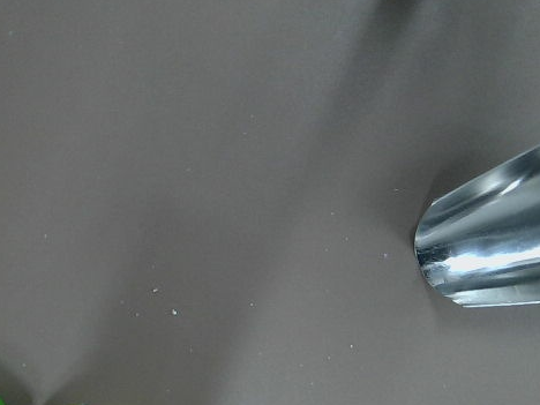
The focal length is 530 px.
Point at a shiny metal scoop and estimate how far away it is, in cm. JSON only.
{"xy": [523, 235], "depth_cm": 32.6}
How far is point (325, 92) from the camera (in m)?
0.347
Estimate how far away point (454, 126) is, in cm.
34.3
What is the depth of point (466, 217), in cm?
33.2
